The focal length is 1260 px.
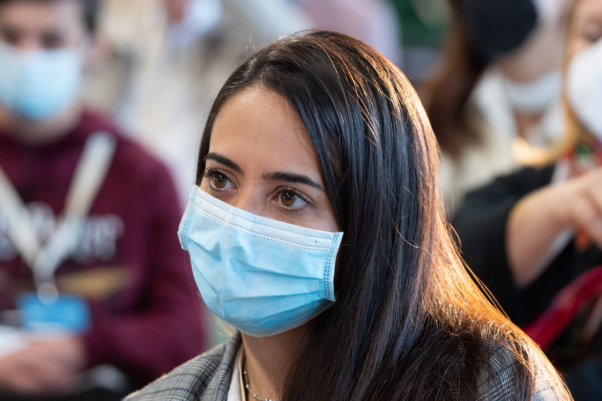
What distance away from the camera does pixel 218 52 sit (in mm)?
7730

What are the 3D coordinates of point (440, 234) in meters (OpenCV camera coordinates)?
(0.30, 0.07, 2.66)

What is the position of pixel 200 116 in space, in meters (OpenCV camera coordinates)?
(-0.64, -0.53, 8.01)

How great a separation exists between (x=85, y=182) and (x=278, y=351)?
2.89 metres

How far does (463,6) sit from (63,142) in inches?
72.0

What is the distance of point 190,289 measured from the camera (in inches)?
208

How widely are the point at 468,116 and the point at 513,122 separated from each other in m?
0.31

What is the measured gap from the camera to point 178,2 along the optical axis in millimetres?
7437

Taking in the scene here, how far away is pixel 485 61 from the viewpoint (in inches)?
214

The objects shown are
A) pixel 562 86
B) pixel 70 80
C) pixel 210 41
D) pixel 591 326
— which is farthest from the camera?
pixel 210 41

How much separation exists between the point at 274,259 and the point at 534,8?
281 centimetres

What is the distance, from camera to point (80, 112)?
227 inches

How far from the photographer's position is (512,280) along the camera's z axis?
11.6 ft

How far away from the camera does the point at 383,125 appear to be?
7.93 ft

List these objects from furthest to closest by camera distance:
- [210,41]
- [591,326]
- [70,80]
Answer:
[210,41], [70,80], [591,326]

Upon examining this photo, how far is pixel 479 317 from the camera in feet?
8.14

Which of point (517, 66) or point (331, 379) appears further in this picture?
point (517, 66)

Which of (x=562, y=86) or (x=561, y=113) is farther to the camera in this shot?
(x=561, y=113)

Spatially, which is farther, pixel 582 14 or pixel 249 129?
pixel 582 14

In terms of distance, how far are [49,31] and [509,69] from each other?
2.01 m

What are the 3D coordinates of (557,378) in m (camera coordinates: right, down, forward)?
(0.47, 0.33, 2.33)

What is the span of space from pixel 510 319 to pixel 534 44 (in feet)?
6.45

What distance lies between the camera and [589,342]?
3.19 meters
